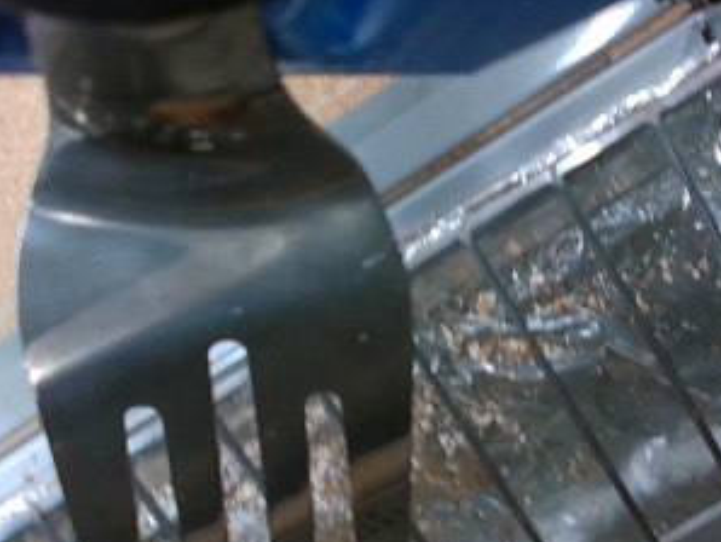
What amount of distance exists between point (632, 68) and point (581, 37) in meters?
0.016

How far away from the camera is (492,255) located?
190mm

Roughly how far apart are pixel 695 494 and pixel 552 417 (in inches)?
1.82

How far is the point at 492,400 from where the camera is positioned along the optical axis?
0.649 feet

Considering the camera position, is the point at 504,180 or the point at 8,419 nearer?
the point at 504,180

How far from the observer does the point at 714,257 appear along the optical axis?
19.1cm

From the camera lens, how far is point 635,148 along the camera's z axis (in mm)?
184

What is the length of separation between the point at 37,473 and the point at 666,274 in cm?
16.4

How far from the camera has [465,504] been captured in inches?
8.06

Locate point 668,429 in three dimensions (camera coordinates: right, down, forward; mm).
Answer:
(83, 43, 200)

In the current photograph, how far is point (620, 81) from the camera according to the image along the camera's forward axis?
0.167 metres

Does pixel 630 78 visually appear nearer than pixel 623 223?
Yes

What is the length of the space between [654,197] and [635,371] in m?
0.047

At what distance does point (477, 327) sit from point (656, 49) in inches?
3.10

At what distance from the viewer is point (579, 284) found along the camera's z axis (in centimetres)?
19.1

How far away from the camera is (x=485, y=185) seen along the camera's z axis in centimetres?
17.1

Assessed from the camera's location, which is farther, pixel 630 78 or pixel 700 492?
pixel 700 492

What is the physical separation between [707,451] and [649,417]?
0.019 meters

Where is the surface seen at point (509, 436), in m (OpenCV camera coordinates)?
(0.040, 0.045, 0.200)

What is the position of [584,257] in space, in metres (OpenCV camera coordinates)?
(0.058, -0.003, 0.190)

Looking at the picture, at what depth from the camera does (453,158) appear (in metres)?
0.179
